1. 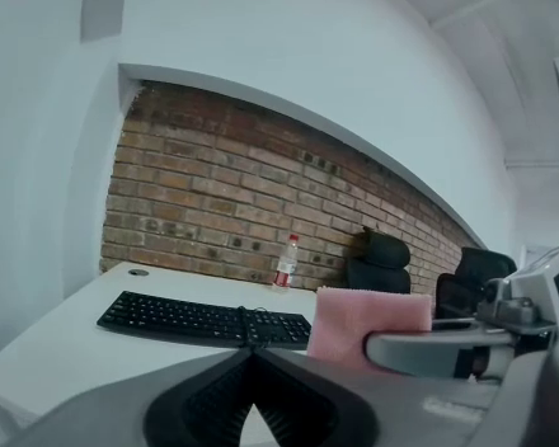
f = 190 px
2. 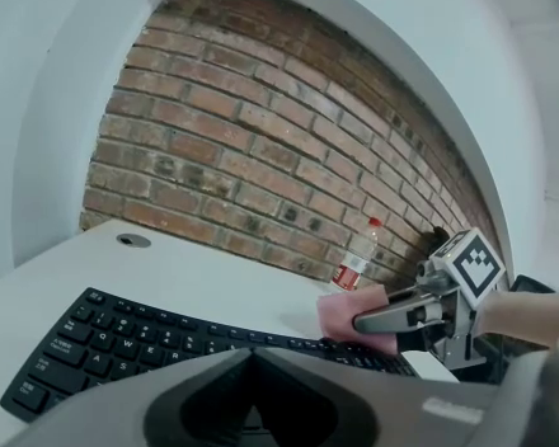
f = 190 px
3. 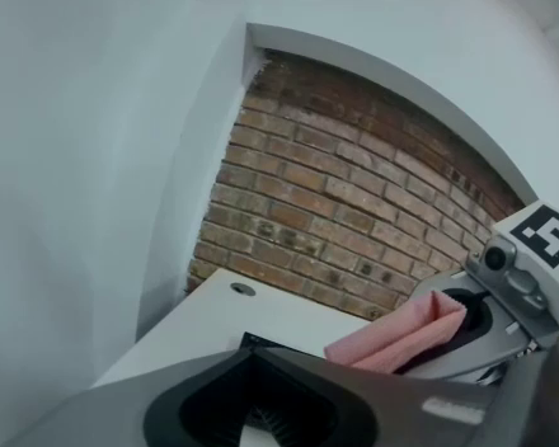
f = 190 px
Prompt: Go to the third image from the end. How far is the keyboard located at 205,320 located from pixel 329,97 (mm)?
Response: The real-world distance between the keyboard located at 205,320 and pixel 329,97 is approximately 838 mm.

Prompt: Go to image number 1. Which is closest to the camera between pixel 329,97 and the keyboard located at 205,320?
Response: Measured from the camera, the closer of pixel 329,97 and the keyboard located at 205,320 is the keyboard located at 205,320.

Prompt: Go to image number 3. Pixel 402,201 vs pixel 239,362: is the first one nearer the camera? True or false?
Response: false

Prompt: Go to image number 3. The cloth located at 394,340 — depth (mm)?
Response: From the lens, the cloth located at 394,340 is about 83 mm away.

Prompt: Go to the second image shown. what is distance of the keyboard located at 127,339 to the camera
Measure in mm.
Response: The keyboard located at 127,339 lies at roughly 96 mm from the camera.

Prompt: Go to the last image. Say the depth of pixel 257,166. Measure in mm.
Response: Along the camera's viewing axis, pixel 257,166 is 544 mm out.

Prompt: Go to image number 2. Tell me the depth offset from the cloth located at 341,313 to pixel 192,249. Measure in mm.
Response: From the viewpoint, pixel 192,249 is farther than the cloth located at 341,313 by approximately 158 mm.

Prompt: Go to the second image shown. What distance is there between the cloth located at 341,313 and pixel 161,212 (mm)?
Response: Measured in 3D, the distance from the cloth located at 341,313 to pixel 161,212 is 417 mm.

